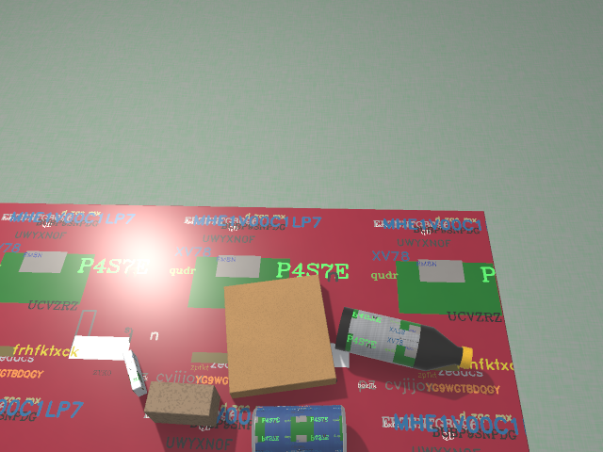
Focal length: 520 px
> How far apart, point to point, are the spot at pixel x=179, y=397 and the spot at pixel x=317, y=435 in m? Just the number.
0.193
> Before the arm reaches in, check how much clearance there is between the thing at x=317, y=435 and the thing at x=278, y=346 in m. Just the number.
0.027
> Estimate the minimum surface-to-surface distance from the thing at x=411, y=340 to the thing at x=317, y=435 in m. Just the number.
0.080
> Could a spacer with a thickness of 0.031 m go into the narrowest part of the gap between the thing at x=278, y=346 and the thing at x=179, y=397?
No
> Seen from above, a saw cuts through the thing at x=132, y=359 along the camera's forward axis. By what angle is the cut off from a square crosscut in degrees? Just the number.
66
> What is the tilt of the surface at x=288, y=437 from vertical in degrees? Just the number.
65
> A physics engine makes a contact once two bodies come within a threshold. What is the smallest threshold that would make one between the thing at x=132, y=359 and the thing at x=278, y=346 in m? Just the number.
0.123
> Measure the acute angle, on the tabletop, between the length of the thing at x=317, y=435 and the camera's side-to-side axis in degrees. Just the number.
0
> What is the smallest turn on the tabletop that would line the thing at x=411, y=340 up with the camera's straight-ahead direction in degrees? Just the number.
72
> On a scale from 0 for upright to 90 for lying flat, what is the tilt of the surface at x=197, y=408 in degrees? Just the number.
90
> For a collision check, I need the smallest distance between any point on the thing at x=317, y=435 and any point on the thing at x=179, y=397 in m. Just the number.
0.057
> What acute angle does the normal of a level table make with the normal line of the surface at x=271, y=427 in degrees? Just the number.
4
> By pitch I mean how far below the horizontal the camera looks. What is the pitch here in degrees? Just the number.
55
